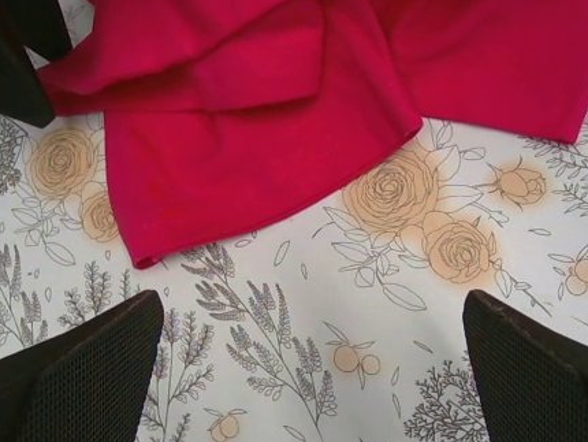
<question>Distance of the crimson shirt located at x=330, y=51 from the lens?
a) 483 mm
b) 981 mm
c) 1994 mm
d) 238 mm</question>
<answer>d) 238 mm</answer>
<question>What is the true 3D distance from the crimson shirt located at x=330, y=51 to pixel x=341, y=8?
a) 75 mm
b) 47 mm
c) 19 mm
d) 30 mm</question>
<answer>c) 19 mm</answer>
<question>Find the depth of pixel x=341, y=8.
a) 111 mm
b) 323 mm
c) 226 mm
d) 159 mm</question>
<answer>c) 226 mm</answer>
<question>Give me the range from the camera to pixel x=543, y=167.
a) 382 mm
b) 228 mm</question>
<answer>b) 228 mm</answer>
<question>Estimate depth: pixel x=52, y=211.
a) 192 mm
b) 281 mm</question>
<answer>b) 281 mm</answer>
